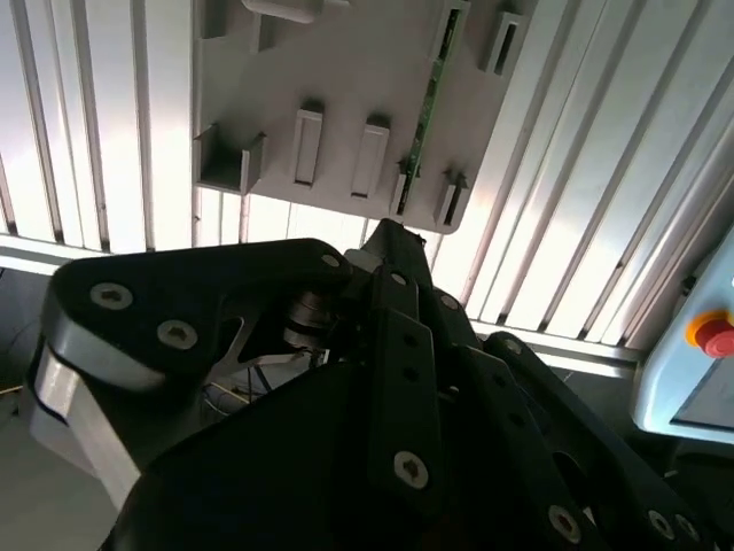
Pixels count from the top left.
Q1. How far is the ram @ (x=427, y=109) located from the spot at pixel (x=148, y=349)?
A1. ~28.2 cm

Q2. How far is the spot at pixel (x=57, y=232) located from the spot at pixel (x=351, y=309)?
A2. ~38.4 cm

Q3. How far is the spot at pixel (x=455, y=278) located from the spot at pixel (x=431, y=30)?
A3. ~19.6 cm

Q4. How far is the spot at pixel (x=325, y=56) located from the spot at pixel (x=278, y=489)?
A4. ~29.6 cm

Q5. What depth would a depth sensor at the camera report for the ram @ (x=427, y=109)?
A5. ~31.2 cm

